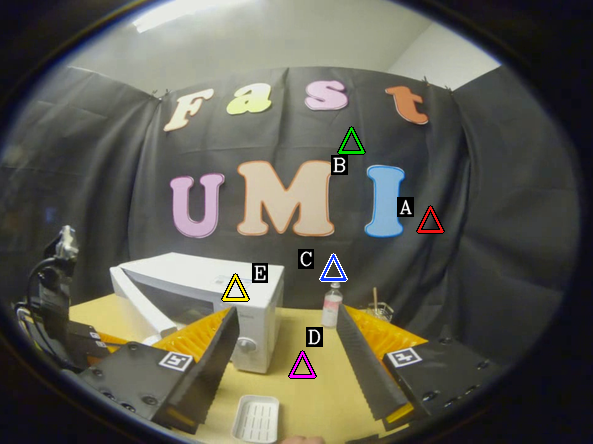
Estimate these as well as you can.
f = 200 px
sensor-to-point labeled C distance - 716 mm
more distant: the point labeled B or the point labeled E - The point labeled B
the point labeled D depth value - 389 mm
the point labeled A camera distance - 663 mm
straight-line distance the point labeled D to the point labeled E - 307 mm
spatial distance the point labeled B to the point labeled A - 476 mm
